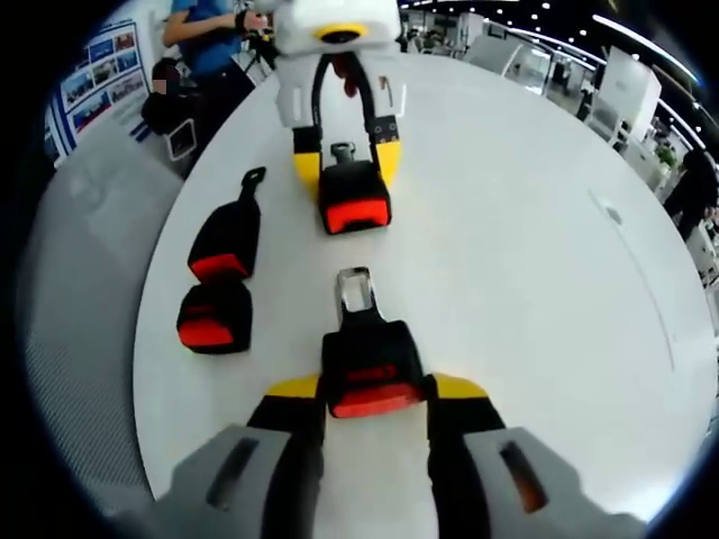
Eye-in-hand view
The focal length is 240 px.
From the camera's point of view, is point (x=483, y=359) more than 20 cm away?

No.

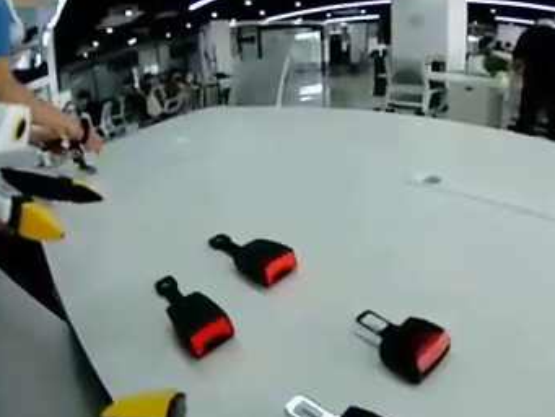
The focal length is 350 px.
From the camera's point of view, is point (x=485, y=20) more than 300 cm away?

Yes.

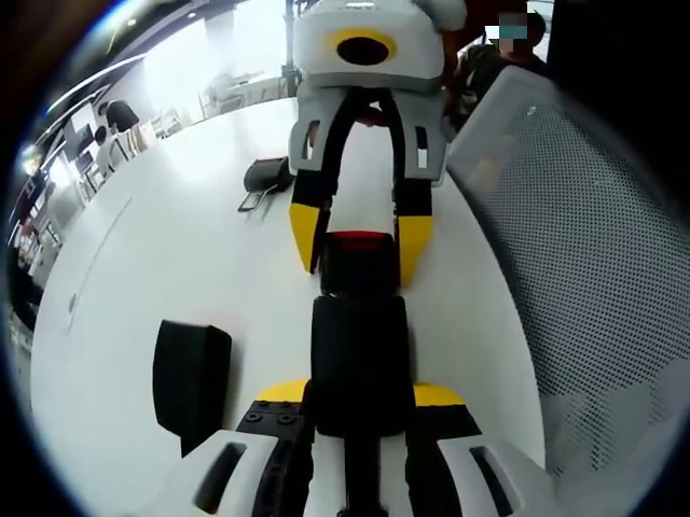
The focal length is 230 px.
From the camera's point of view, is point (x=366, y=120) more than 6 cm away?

Yes.

